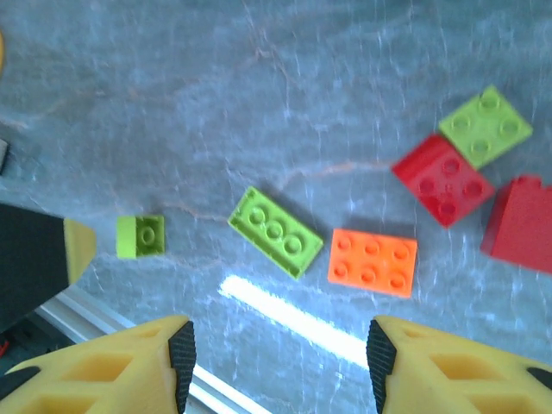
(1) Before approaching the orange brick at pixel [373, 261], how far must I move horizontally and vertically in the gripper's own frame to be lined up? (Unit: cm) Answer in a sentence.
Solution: The sideways and vertical offset from the gripper's axis to the orange brick at pixel [373, 261] is 5.3 cm right and 4.2 cm down.
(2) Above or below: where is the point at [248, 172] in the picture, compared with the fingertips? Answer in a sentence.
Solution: In the picture, the point at [248, 172] is above the fingertips.
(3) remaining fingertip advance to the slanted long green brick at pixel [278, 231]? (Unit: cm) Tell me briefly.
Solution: About 12.9 cm along the axis.
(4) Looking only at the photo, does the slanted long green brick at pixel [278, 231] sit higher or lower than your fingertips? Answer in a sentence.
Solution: In the photo, the slanted long green brick at pixel [278, 231] appears higher than the fingertips.
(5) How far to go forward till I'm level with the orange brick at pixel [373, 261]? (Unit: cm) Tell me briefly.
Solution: Around 9.2 cm to go.
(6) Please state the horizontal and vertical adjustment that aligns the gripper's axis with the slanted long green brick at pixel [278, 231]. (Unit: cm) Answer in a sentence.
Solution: The gripper should go 0.1 cm left and 4.4 cm down.
